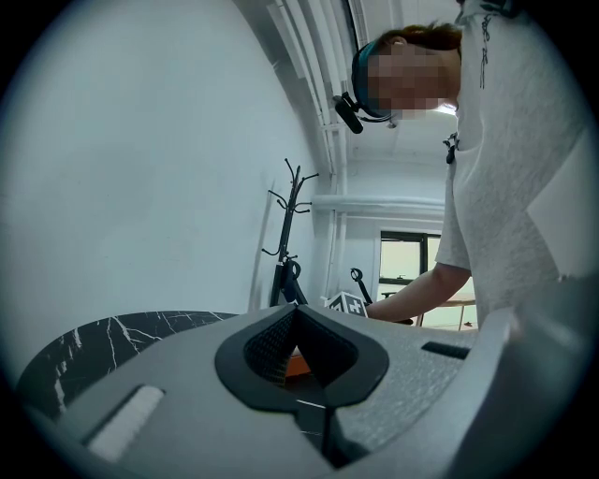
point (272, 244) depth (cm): 117
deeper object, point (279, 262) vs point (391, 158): point (391, 158)
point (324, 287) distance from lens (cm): 209
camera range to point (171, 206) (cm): 43
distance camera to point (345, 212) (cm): 236
